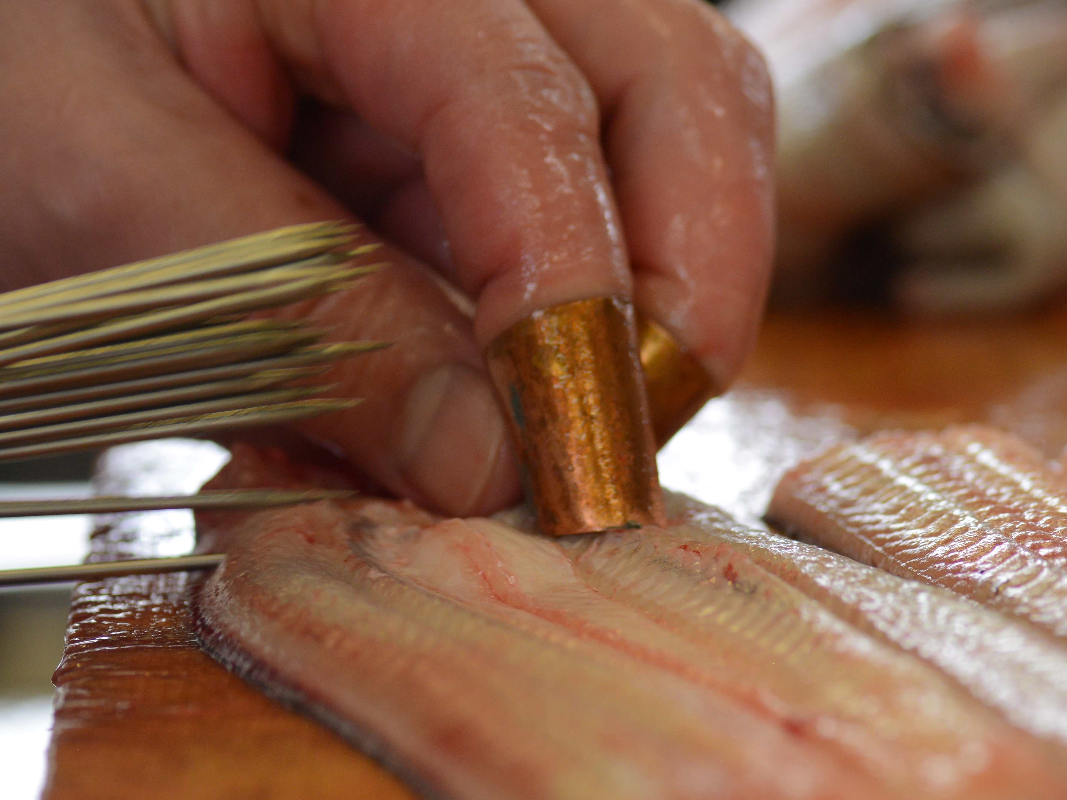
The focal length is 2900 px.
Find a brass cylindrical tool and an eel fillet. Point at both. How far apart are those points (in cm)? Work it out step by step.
Brass cylindrical tool: at (580, 416), depth ≈ 36.0 cm
Eel fillet: at (705, 703), depth ≈ 30.5 cm
Offset in the image plane ≈ 3.2 cm
Depth offset = 36.0 - 30.5 = 5.5 cm
Distance = √(offset in the image plane² + depth offset²) = √(3.2² + 5.5²) = 6.4 cm
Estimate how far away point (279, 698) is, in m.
0.335
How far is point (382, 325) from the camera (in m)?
0.376
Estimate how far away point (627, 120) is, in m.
0.388
